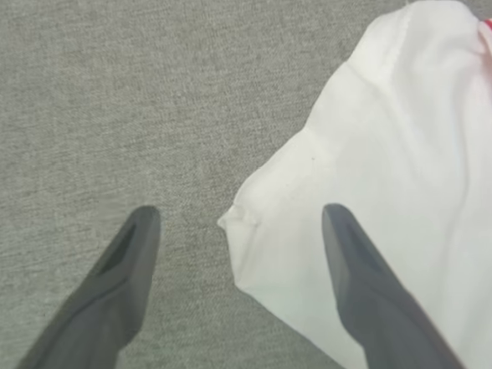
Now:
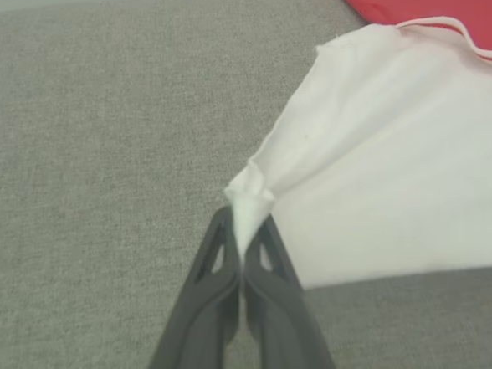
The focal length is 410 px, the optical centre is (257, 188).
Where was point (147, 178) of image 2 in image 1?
out of view
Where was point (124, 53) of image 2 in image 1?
out of view
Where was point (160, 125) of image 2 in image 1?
out of view
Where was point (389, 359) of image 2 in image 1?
[180, 147]
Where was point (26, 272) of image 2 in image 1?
out of view
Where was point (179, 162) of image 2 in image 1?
out of view
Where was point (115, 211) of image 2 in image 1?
out of view
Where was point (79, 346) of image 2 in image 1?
out of view
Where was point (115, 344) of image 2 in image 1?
out of view
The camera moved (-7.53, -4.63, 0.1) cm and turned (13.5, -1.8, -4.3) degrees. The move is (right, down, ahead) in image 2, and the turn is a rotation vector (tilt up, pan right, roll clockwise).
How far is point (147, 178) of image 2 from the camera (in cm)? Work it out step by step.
Match in image 1: out of view, so can't triangulate
Depth by eye ≈ 20.6 cm
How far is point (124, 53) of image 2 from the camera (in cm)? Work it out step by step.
Match in image 1: out of view, so can't triangulate
Depth by eye ≈ 27.2 cm
